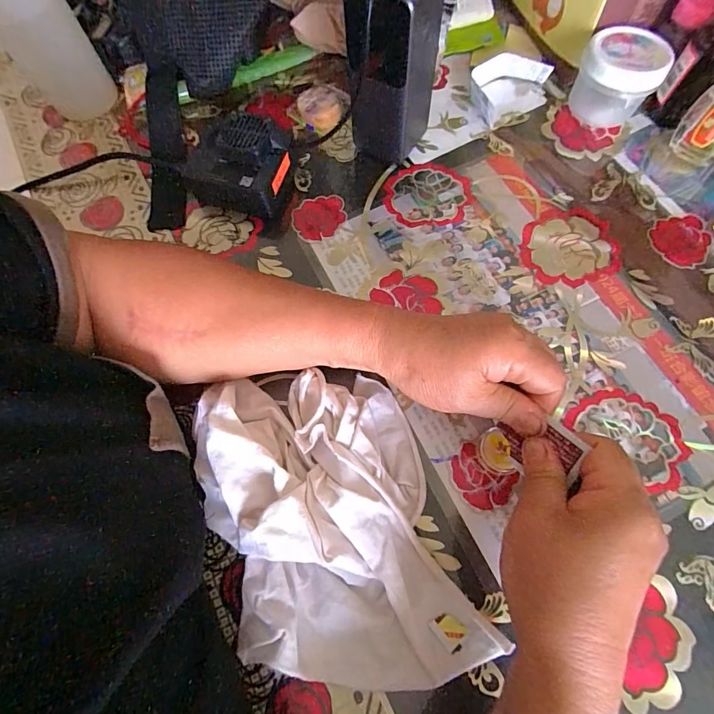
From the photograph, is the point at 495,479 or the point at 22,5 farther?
the point at 22,5

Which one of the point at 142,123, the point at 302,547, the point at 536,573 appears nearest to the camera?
the point at 536,573

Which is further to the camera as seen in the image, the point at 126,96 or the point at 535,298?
the point at 126,96

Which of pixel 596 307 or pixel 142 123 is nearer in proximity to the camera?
pixel 596 307

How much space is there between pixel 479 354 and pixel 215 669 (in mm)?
236

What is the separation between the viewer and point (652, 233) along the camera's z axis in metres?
0.324

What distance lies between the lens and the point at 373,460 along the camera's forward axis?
250 mm

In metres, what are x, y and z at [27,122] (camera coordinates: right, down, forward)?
(-0.334, -0.238, 0.401)

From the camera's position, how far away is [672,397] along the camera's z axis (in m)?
0.277

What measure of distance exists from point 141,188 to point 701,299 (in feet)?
1.577

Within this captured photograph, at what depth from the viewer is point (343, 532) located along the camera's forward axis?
0.751 ft

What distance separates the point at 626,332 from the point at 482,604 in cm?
21.6

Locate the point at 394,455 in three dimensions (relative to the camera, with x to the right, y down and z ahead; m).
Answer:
(0.026, 0.067, 0.270)

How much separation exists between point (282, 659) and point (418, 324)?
0.650ft

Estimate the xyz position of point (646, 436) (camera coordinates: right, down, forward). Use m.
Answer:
(0.197, 0.054, 0.268)

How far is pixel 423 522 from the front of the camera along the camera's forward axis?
25.5 cm

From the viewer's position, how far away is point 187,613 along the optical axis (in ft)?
0.784

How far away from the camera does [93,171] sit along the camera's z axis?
0.371 metres

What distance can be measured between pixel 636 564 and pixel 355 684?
6.53 inches

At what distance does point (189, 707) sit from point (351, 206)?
0.364 meters

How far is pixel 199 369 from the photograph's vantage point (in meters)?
0.258

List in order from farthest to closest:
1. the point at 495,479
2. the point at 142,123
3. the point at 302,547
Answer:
1. the point at 142,123
2. the point at 495,479
3. the point at 302,547

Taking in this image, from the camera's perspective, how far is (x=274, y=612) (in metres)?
0.226
